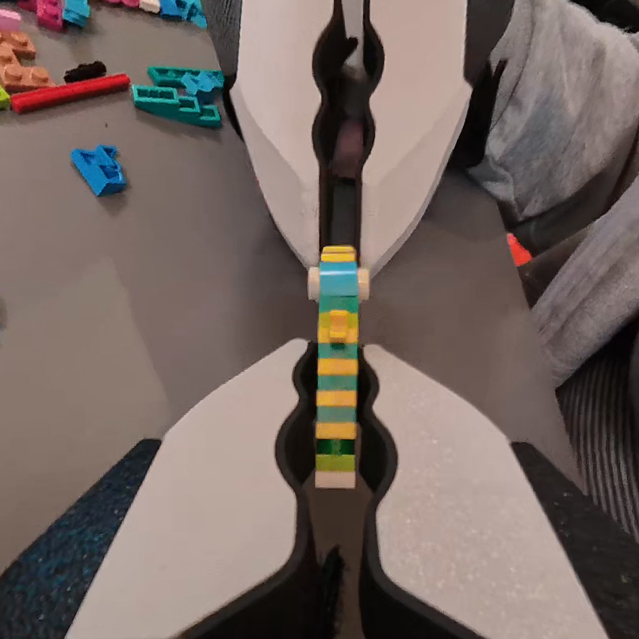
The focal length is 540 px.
the point at <42, 501> z-depth = 5 in
the point at <276, 399> or the point at <138, 58> farther away = The point at <138, 58>
the point at <576, 221> or the point at <634, 367> in front = The point at <634, 367>
farther object (the point at <104, 217> | the point at <204, 413>) = The point at <104, 217>
